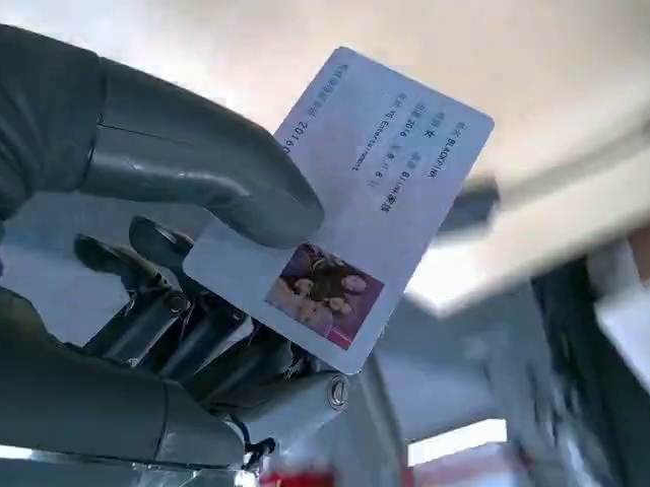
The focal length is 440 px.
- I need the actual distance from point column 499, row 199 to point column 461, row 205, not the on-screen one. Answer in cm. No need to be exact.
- 3 cm
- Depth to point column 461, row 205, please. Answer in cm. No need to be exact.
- 32 cm
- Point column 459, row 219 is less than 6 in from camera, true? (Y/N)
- N
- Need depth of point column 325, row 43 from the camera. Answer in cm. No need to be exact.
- 21 cm
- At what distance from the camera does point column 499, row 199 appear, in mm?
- 330 mm
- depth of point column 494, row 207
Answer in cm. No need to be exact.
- 33 cm
